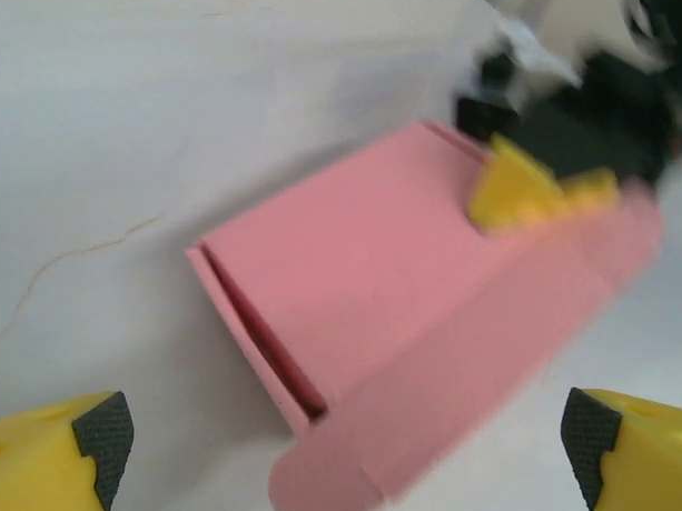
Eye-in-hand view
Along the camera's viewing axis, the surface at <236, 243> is 21.3 cm out.
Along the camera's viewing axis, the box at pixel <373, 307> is 19.0 cm out.
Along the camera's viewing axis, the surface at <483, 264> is 19.8 cm out.
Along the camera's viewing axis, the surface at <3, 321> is 19.5 cm out.
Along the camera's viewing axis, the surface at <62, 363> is 19.3 cm out.
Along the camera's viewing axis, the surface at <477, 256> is 20.1 cm out.
